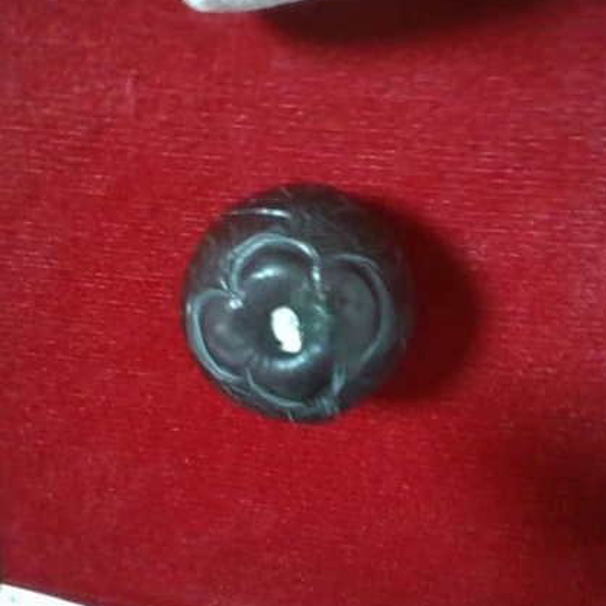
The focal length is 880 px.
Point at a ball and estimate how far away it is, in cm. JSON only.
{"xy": [296, 302], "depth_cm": 20.5}
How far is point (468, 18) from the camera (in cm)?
23.4
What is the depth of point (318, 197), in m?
0.22
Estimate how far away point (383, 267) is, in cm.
21.2
